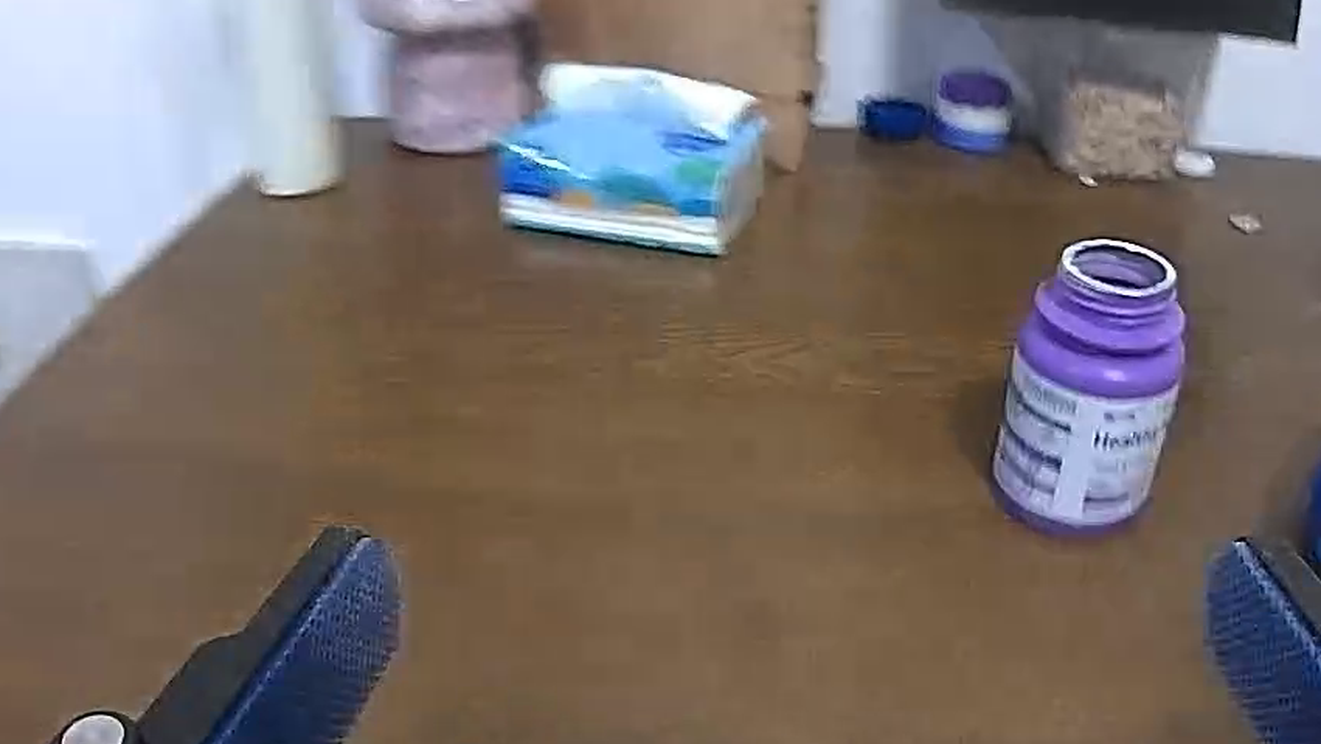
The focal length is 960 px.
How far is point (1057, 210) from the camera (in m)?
0.616
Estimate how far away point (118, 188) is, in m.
0.779
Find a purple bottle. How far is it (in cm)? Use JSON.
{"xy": [1102, 339], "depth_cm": 30.4}
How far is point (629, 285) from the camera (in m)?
0.494
